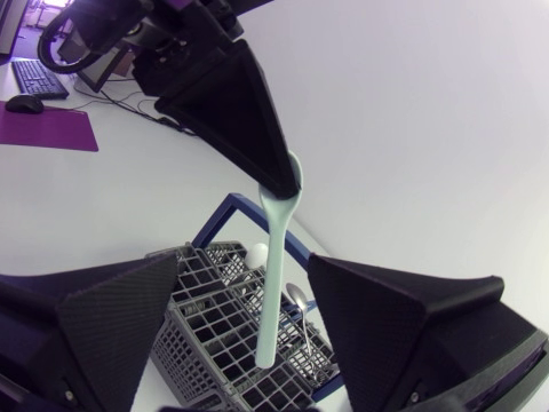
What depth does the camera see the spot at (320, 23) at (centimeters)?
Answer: I'd estimate 76.9 cm.
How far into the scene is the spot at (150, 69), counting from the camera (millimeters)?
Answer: Estimated at 80 mm.
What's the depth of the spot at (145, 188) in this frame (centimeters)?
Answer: I'd say 52.5 cm.
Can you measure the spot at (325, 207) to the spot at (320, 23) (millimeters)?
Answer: I get 665 mm.
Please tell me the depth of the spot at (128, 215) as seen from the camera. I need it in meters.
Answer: Depth: 0.426 m.
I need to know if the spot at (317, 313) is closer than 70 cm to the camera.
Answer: Yes.
